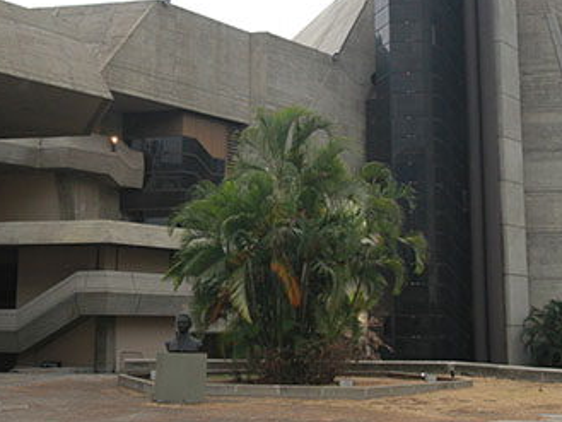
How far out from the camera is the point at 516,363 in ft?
107

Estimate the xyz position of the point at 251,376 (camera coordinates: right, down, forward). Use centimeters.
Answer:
(-65, 369, 1880)

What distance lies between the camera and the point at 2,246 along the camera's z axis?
31.0 meters

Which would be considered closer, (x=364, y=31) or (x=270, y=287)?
(x=270, y=287)

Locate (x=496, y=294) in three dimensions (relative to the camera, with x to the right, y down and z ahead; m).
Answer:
(8.41, 3.27, 32.78)

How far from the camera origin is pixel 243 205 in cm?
1715

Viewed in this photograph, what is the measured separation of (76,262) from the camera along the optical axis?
30798mm

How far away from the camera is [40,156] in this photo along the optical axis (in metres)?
31.0

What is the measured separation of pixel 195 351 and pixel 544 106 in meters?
24.8

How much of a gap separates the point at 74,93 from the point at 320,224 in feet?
26.7

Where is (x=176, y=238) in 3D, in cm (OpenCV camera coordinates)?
(-378, 99, 3045)

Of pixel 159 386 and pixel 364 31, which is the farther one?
pixel 364 31

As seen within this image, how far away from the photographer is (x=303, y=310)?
56.0 feet

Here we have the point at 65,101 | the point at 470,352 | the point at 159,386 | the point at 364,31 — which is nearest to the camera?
the point at 159,386

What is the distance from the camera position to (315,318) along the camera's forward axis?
56.1 feet

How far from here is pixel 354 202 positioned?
17763mm

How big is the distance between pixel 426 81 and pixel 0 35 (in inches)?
752

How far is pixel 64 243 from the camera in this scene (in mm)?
28973

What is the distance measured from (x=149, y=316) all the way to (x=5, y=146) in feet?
27.1

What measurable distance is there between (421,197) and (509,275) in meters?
4.64

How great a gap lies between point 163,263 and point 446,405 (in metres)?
18.3

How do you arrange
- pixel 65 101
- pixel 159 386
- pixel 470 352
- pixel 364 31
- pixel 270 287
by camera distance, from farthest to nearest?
pixel 364 31 → pixel 470 352 → pixel 65 101 → pixel 270 287 → pixel 159 386

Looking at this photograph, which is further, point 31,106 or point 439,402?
point 31,106
